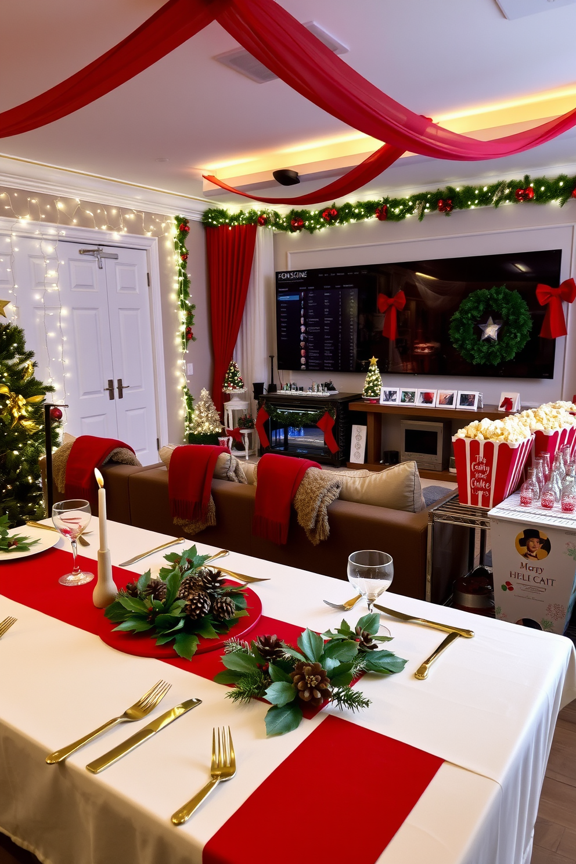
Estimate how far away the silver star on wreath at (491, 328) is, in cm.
550.8
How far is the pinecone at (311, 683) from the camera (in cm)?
102.1
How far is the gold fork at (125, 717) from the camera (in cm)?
101.4
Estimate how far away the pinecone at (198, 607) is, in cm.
128.3
